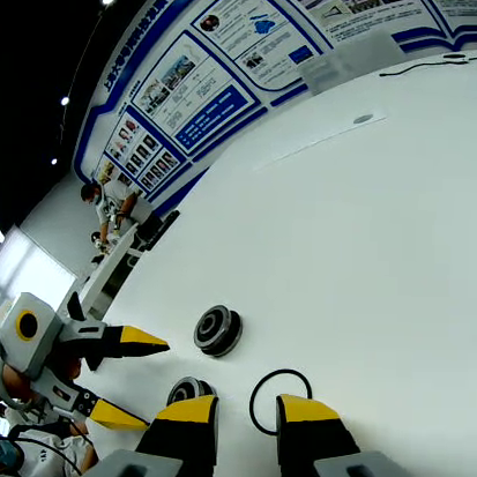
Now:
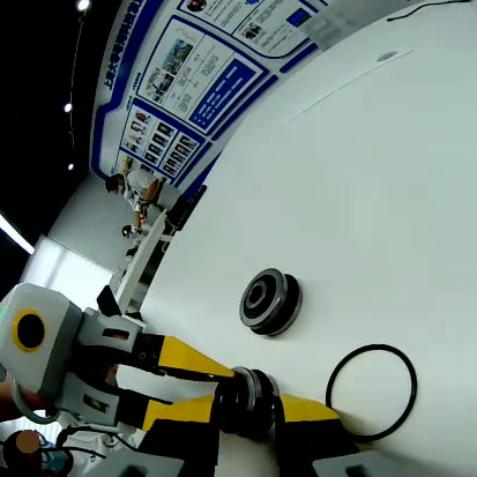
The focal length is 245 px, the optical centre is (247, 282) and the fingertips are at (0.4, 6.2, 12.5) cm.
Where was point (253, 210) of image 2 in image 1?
[216, 250]
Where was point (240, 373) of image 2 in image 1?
[190, 382]
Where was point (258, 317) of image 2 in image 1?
[207, 341]
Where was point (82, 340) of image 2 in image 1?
[62, 337]
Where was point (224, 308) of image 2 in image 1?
[181, 329]
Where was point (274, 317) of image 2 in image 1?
[218, 342]
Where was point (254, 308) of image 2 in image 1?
[205, 334]
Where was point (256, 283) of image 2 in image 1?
[208, 315]
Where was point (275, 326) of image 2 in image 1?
[219, 349]
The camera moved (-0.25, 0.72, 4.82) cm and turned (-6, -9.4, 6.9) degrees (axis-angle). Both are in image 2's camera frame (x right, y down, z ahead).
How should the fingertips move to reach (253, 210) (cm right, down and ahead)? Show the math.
Match in image 1: (216, 250)
Lens distortion: too large to triangulate
Estimated depth ≈ 28.5 cm
Right of the camera ≈ 0.7 cm
Down from the camera ≈ -8.6 cm
Offset = (right, down, depth) − fingertips = (0.7, -8.6, 28.5) − (0.4, 6.2, 12.5) = (0.3, -14.8, 16.0) cm
Is that point where the fingertips would close? no
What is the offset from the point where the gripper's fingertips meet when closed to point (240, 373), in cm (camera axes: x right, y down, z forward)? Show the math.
Match in image 1: (190, 382)
Lens distortion: too large to triangulate
Estimated depth ≈ 13.2 cm
Right of the camera ≈ -0.4 cm
Down from the camera ≈ 5.2 cm
Offset = (right, down, depth) − fingertips = (-0.4, 5.2, 13.2) − (0.4, 6.2, 12.5) = (-0.8, -1.0, 0.7) cm
Is that point where the fingertips would close? maybe
